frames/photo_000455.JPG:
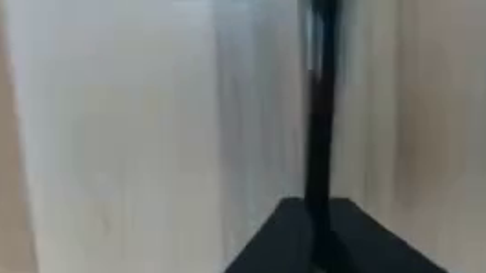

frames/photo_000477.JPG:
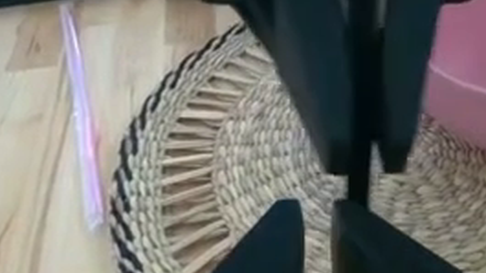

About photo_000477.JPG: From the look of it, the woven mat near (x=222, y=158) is 388mm from the camera.
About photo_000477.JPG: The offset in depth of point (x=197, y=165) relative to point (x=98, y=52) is -116mm.
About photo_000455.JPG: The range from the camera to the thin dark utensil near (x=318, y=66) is 110mm.
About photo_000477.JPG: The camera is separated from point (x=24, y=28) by 544mm.
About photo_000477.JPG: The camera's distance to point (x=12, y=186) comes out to 399mm.
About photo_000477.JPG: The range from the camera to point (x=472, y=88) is 291mm.
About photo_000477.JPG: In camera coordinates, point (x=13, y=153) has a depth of 423mm.
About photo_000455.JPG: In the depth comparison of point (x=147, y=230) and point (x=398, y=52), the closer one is point (x=398, y=52).
